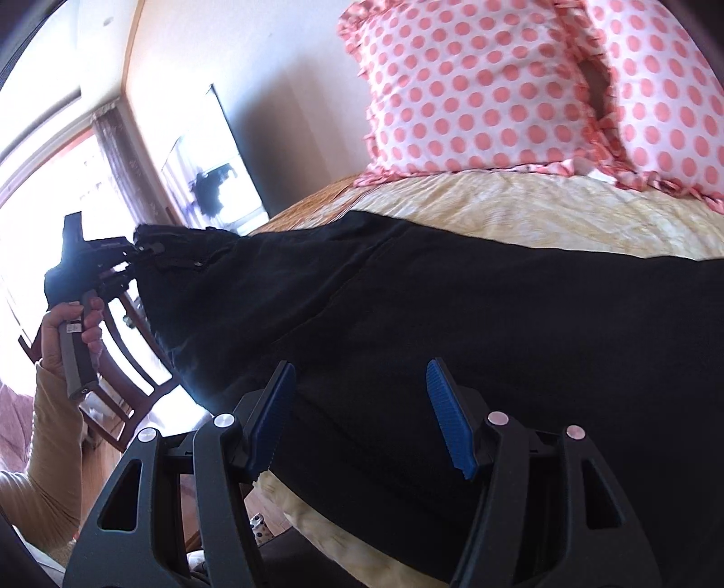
> Which has the larger depth value, the bed at (543, 213) or pixel (427, 397)? Don't guess: give "can't see it" if it isn't shown.
bed at (543, 213)
> Tell me by how much pixel (411, 144) is farther from the camera than pixel (384, 254). Use m. Leave out the unit.
0.210
> Work out whether the wooden chair or pixel (254, 410) is the more distant one. Don't guess: give "can't see it" if it isn't shown.
wooden chair
